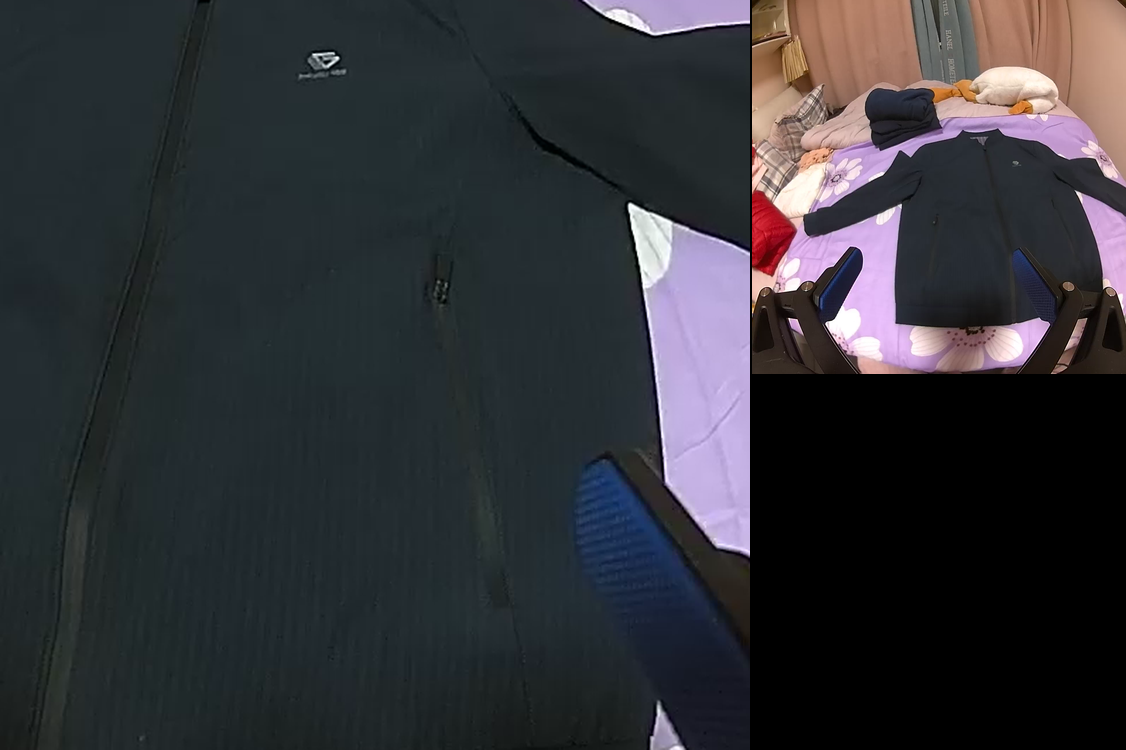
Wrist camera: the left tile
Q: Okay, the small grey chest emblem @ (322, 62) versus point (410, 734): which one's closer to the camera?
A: Point (410, 734).
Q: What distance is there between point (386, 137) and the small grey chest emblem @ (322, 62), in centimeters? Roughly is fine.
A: Around 9 centimetres.
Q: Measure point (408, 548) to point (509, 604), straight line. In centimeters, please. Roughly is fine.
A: Around 5 centimetres.
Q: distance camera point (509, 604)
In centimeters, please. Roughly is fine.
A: Around 35 centimetres.
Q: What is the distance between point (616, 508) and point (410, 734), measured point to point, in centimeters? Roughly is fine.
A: Around 24 centimetres.
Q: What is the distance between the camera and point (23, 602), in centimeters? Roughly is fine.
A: Around 34 centimetres.
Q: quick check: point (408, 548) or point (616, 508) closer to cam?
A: Point (616, 508).
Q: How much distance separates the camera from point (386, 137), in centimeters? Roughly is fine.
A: Around 49 centimetres.
